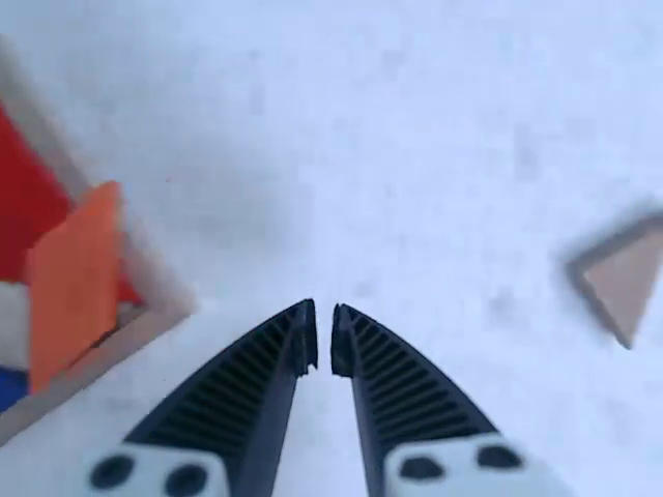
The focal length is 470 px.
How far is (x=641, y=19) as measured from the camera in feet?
0.444

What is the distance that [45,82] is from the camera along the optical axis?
14.9cm

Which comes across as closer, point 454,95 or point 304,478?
point 454,95

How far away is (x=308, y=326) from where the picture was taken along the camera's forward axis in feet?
0.398

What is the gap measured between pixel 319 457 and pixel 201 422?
10.4 centimetres

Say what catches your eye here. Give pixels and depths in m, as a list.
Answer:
- tan triangle (622, 275): 0.147 m

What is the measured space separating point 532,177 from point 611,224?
30 mm

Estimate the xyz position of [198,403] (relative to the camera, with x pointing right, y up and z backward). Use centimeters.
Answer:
(-2.8, -3.0, -9.2)

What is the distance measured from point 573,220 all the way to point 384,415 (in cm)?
9.9

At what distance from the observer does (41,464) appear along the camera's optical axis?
7.43 inches

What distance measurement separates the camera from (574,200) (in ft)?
0.487

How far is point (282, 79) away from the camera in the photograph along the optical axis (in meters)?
0.145

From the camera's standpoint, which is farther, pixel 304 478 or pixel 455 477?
pixel 304 478

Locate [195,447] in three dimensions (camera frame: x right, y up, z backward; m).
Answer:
(-0.026, -0.034, -0.081)

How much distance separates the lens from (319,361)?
0.552 feet

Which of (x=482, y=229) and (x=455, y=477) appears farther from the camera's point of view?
(x=482, y=229)

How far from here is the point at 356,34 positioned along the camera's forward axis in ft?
0.463

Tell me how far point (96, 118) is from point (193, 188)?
37mm
